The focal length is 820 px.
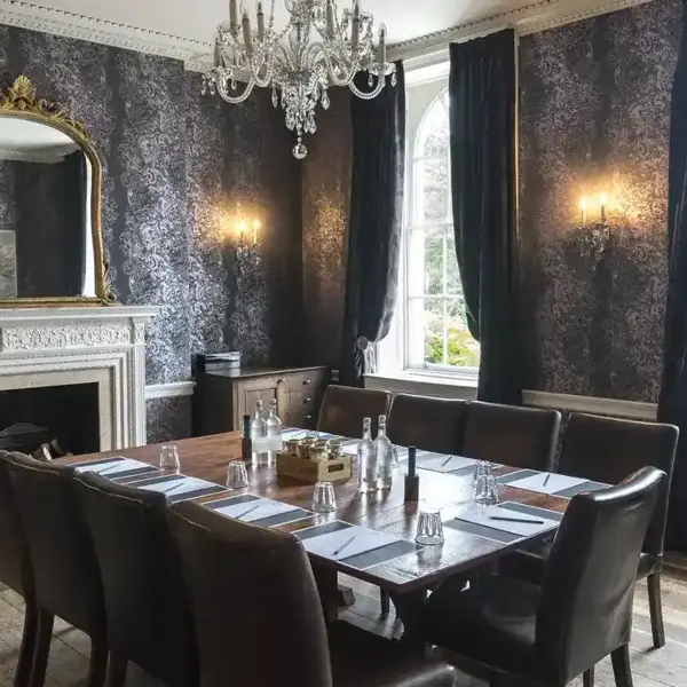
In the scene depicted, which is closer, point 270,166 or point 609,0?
point 609,0

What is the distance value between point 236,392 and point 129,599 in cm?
322

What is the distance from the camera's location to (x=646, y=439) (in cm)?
313

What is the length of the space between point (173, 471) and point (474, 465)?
1.18 meters

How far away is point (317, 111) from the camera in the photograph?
20.5 ft

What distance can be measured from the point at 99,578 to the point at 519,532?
4.20 ft

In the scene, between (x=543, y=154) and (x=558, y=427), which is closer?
(x=558, y=427)

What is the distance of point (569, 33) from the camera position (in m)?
4.68

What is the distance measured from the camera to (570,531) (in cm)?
212

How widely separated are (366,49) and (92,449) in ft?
10.8

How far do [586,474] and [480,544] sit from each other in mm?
1186

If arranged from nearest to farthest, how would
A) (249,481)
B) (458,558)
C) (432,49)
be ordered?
1. (458,558)
2. (249,481)
3. (432,49)

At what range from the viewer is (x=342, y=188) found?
610 centimetres

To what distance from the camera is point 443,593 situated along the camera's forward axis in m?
2.58

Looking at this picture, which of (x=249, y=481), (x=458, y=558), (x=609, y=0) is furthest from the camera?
(x=609, y=0)

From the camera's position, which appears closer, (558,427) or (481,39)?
(558,427)

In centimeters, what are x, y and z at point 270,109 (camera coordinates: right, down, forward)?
(-55, -179, 623)

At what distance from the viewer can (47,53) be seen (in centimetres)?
500

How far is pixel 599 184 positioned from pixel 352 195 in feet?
6.14

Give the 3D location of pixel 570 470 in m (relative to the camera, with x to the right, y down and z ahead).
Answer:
(0.93, 0.52, 3.35)

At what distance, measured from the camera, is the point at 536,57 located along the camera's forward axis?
484cm

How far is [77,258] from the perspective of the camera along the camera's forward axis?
204 inches

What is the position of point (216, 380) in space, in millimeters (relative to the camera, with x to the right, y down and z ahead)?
(-872, 256, 5633)
